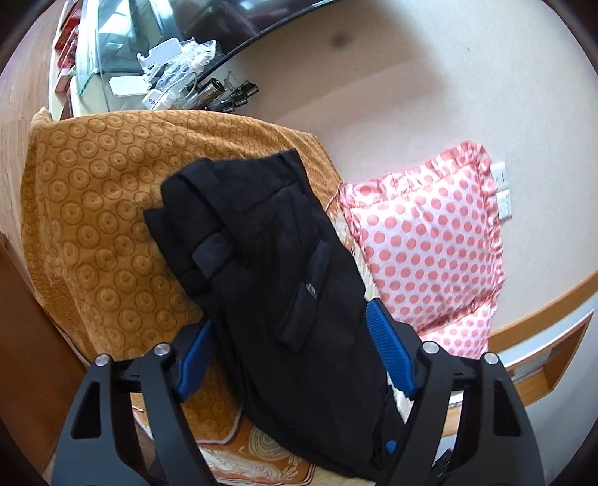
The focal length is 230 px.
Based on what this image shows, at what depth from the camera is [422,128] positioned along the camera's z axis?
0.49 metres

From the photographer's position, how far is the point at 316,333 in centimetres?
15.5

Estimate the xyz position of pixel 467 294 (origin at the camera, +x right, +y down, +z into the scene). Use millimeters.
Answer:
(514, 153, 545)

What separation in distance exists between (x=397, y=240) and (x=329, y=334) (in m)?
0.39

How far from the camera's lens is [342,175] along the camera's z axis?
0.61m

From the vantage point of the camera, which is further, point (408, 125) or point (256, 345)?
point (408, 125)

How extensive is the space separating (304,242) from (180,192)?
4.49 inches

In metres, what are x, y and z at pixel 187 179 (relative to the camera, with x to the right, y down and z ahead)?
(-0.050, -0.030, 0.093)

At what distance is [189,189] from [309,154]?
0.33 meters

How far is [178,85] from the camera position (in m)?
0.40

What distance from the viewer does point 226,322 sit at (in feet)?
0.32

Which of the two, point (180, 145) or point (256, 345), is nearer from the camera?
point (256, 345)

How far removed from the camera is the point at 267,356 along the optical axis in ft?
0.34

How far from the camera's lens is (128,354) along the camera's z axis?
0.221 feet

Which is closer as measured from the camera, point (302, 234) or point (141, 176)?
point (141, 176)

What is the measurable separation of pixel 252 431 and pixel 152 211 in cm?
13.4

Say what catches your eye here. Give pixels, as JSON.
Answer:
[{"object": "orange blanket", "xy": [93, 209]}]

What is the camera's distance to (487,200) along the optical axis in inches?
19.10
